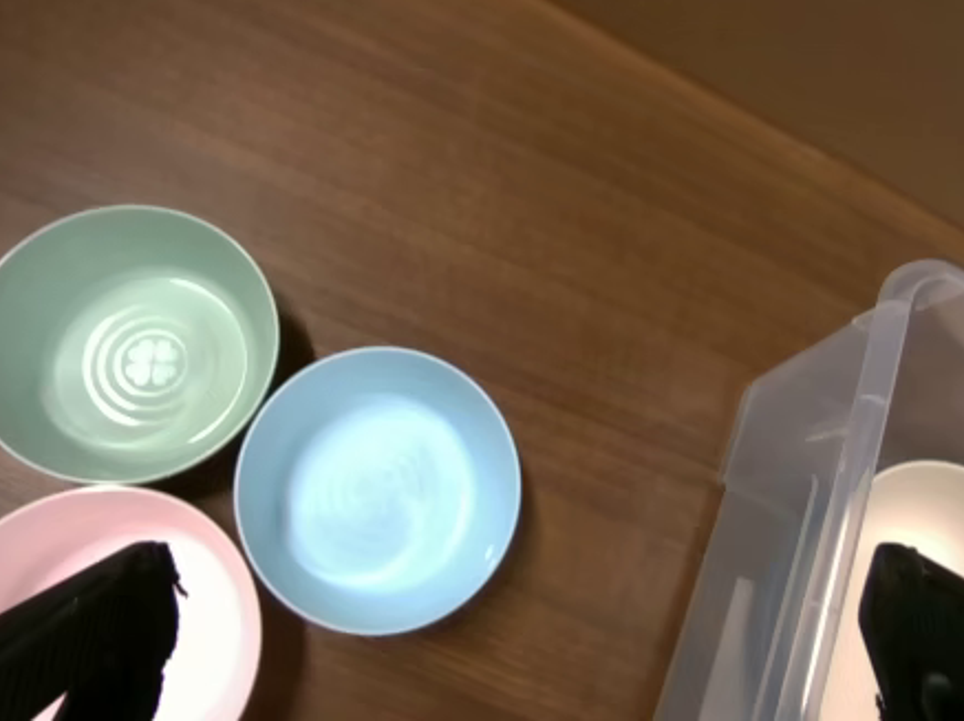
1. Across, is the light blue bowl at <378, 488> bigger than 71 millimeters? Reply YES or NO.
YES
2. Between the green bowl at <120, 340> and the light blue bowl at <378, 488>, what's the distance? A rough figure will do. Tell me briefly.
approx 141 millimeters
